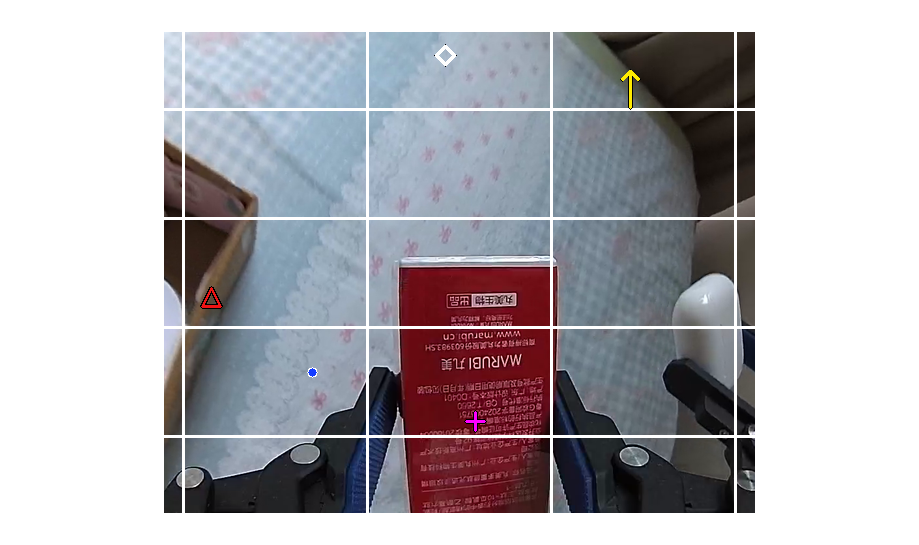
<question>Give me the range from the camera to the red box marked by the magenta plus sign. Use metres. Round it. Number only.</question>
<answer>0.10</answer>
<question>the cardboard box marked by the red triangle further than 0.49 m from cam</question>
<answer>no</answer>
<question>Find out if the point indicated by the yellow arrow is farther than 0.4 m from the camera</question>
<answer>yes</answer>
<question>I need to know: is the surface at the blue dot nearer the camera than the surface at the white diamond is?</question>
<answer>yes</answer>
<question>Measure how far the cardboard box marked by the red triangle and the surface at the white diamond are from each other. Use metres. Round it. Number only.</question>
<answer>0.36</answer>
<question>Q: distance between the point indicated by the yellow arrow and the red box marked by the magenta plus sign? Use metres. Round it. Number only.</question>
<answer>0.73</answer>
